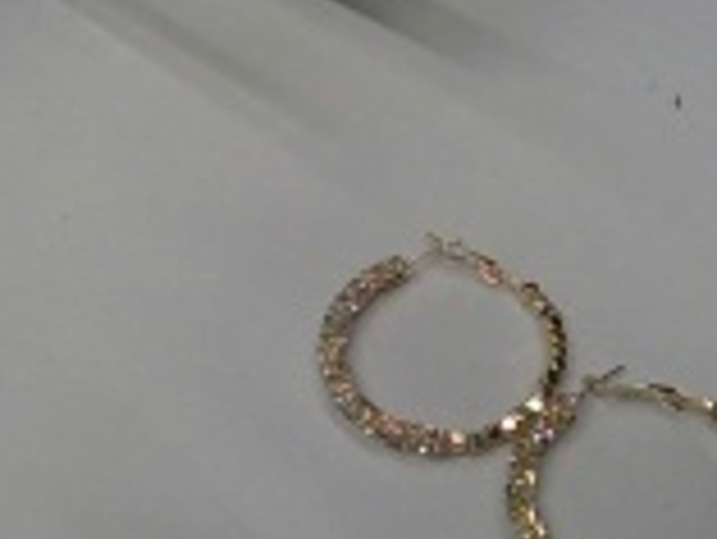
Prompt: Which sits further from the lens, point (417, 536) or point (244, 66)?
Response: Looks like point (244, 66).

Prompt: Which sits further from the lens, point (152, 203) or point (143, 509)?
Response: Looks like point (152, 203).

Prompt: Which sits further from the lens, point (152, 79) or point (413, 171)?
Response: Looks like point (152, 79).

